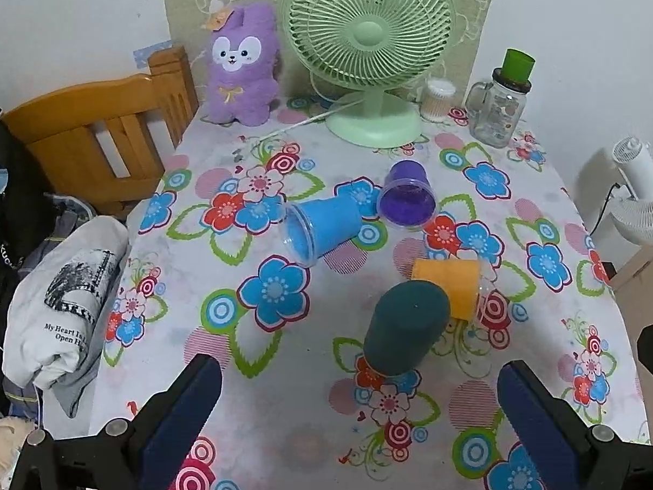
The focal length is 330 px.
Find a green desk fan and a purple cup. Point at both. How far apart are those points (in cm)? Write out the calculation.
Green desk fan: at (367, 14), depth: about 31.5 cm
Purple cup: at (406, 200), depth: about 46.1 cm
Difference across the image: about 21.4 cm
Depth difference = 46.1 - 31.5 = 14.6 cm
Total distance = sqrt(difference across the image^2 + depth difference^2) = sqrt(21.4^2 + 14.6^2) = 25.9 cm
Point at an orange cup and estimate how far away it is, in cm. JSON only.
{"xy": [457, 276], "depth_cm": 33.3}
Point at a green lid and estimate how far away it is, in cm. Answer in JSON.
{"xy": [517, 63], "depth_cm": 43.8}
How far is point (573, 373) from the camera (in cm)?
34.0
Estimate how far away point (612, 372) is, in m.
0.339
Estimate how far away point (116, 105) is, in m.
0.518
